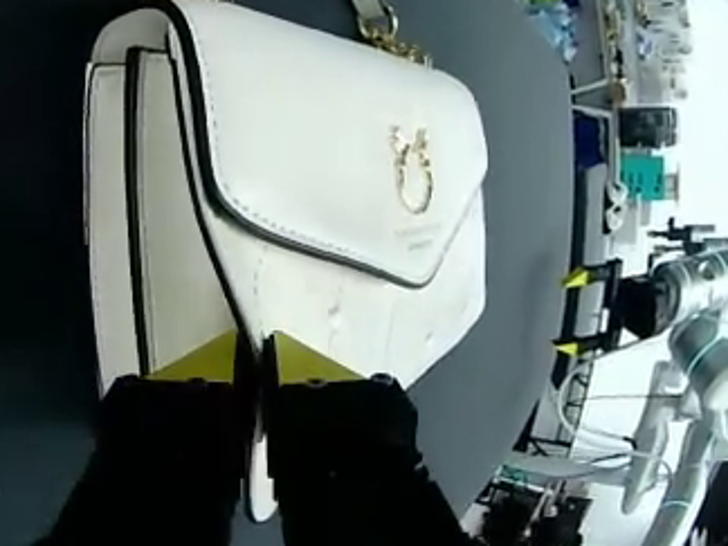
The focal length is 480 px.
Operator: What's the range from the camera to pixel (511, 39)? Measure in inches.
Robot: Approx. 19.8 in.
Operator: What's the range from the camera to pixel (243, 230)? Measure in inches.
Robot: Approx. 4.2 in.
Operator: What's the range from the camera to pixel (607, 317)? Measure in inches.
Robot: Approx. 25.6 in.
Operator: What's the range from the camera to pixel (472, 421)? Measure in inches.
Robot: Approx. 20.3 in.
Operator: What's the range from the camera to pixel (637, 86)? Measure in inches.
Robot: Approx. 169.5 in.
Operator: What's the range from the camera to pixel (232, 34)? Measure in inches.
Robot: Approx. 3.9 in.
